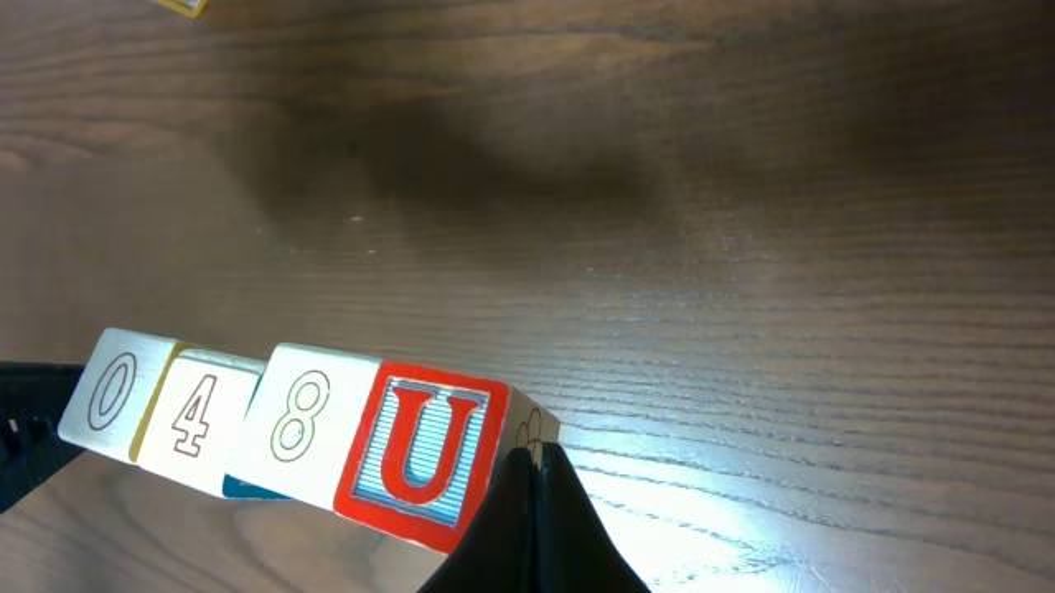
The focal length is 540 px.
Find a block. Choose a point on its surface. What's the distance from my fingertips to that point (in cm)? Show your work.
Where the fingertips would meet: at (521, 490), depth: about 9.5 cm
Block: at (314, 389), depth: about 10.6 cm
Forward = object depth - fingertip depth = 10.6 - 9.5 = 1.1 cm
Right of the fingertips: about -4.1 cm
Down from the fingertips: about -1.6 cm
Distance = sqrt(forward^2 + right^2 + down^2) = sqrt(1.1^2 + (-4.1)^2 + (-1.6)^2) = 4.5 cm
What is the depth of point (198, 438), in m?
0.114
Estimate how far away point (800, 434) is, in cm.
18.1
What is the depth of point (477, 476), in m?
0.088
